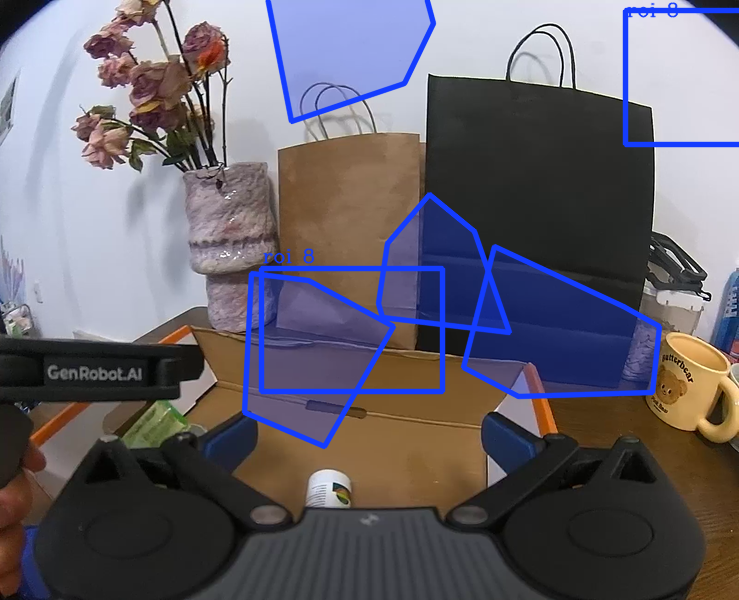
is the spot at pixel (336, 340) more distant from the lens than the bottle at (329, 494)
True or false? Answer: true
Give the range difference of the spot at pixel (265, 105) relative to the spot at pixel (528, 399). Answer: ~20.7 cm
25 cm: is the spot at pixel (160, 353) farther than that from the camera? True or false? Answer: false
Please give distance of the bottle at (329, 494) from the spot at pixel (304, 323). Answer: ~30.4 cm
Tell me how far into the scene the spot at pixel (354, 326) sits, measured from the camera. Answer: ~43.6 cm
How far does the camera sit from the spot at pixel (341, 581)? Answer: ~4.0 cm
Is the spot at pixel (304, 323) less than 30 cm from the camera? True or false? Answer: false
